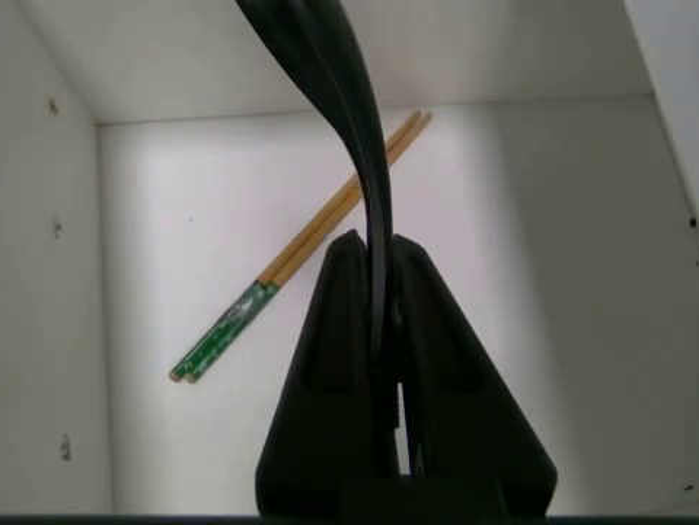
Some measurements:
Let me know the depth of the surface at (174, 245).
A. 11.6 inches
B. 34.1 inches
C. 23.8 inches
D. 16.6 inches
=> A. 11.6 inches
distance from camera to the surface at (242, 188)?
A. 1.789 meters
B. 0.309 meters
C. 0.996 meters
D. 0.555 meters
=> B. 0.309 meters
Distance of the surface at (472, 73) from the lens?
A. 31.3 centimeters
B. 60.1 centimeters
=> A. 31.3 centimeters
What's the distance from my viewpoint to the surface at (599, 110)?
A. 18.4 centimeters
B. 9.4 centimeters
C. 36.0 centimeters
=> C. 36.0 centimeters
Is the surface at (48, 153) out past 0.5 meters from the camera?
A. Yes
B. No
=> B. No
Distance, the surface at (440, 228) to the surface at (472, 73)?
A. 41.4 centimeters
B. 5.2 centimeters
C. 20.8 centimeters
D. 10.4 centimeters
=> D. 10.4 centimeters
